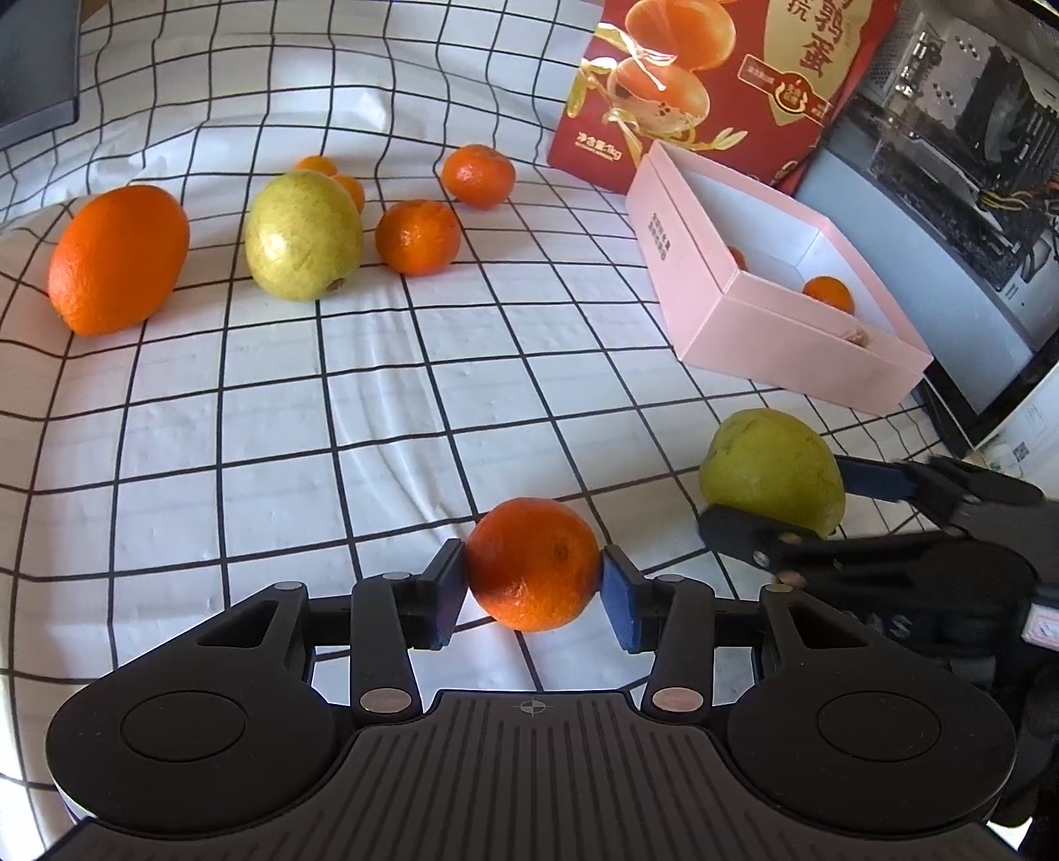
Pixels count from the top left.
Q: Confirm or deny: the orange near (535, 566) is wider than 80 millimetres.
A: No
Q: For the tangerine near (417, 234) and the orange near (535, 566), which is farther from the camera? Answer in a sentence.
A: Of the tangerine near (417, 234) and the orange near (535, 566), the camera is farther from the tangerine.
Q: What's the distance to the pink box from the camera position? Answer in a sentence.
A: Relative to the camera, the pink box sits at a depth of 248 millimetres.
